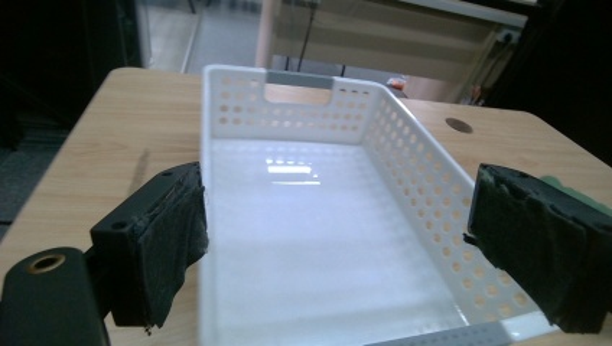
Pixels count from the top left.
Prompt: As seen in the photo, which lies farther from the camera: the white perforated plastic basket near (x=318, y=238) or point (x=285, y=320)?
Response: The white perforated plastic basket near (x=318, y=238)

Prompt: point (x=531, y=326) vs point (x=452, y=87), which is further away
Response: Point (x=452, y=87)

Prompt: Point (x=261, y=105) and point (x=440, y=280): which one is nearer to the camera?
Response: Point (x=440, y=280)

